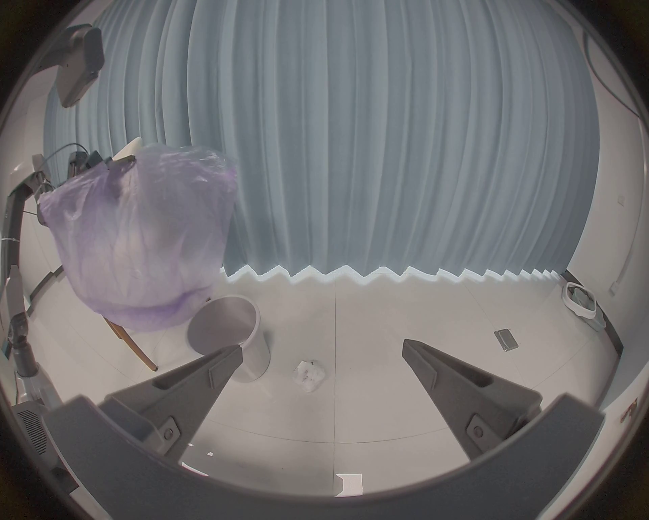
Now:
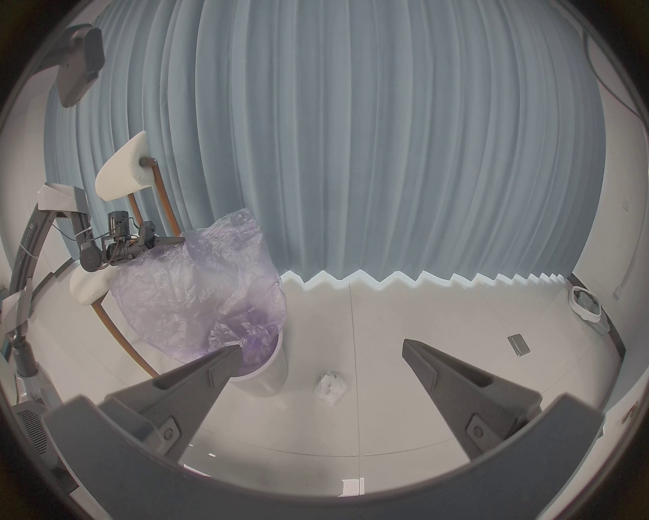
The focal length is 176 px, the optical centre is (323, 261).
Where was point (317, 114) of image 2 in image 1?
[299, 117]
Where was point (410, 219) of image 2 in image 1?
[391, 214]
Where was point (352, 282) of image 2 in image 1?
[337, 277]
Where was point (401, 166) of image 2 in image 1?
[379, 163]
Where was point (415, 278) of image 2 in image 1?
[400, 273]
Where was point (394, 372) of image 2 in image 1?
[373, 363]
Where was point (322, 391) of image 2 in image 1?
[299, 377]
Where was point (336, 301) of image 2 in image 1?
[320, 295]
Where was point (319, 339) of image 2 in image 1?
[302, 329]
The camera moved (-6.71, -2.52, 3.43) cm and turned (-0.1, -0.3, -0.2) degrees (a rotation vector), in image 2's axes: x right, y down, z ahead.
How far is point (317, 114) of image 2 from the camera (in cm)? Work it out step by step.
In image 1: (299, 117)
Lens distortion: too large to triangulate
Depth by eye ≈ 52.2 cm
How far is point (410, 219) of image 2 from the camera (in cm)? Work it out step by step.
In image 1: (391, 214)
Lens distortion: too large to triangulate
Depth by eye ≈ 69.3 cm
